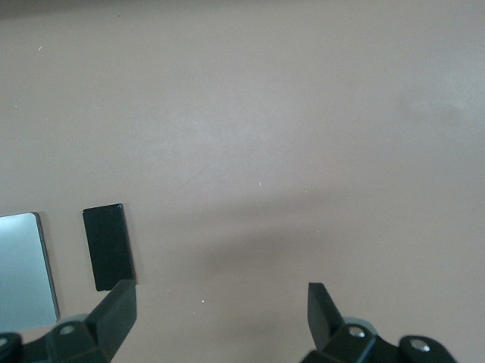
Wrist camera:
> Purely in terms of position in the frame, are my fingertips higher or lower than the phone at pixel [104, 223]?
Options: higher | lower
lower
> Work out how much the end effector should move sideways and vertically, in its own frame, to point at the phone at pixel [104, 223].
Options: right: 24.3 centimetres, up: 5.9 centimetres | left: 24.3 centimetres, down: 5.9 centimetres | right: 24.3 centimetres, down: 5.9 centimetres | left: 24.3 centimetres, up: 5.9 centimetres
left: 24.3 centimetres, down: 5.9 centimetres
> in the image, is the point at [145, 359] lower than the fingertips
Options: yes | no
yes
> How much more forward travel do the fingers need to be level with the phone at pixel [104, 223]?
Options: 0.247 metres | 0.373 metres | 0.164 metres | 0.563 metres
0.373 metres
